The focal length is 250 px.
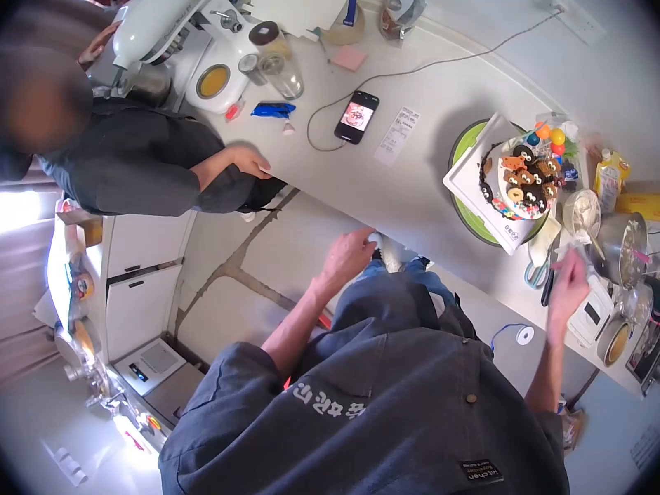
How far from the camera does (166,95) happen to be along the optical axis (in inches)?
23.94

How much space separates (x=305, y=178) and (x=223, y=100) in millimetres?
365

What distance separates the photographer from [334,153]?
0.628m

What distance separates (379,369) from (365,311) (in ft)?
0.650

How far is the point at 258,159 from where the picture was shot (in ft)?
2.098

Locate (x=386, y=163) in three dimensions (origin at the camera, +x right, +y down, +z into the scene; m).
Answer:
(0.144, -0.211, 0.607)

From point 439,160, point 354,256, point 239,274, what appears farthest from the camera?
point 239,274

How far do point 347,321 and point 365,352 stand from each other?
0.565ft

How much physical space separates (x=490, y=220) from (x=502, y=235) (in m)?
0.046

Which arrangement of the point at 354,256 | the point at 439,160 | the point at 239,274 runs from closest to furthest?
the point at 354,256 → the point at 439,160 → the point at 239,274

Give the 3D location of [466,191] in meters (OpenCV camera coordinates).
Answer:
(0.282, -0.113, 0.460)

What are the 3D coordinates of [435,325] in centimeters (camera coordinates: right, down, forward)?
(18.2, 13.5, 39.8)

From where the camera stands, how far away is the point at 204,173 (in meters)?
0.570

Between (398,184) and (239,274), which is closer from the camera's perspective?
(398,184)

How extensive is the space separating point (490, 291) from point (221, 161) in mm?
823

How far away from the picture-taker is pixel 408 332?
0.327m

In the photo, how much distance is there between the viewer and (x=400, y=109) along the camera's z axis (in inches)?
22.75

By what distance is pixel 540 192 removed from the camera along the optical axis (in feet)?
1.108

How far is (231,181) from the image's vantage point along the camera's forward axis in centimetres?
70.0

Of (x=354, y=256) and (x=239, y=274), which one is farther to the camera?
(x=239, y=274)

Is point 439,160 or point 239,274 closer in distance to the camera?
point 439,160

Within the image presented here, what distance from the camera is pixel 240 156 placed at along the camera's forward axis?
2.055 ft

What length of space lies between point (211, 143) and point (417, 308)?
2.212 feet
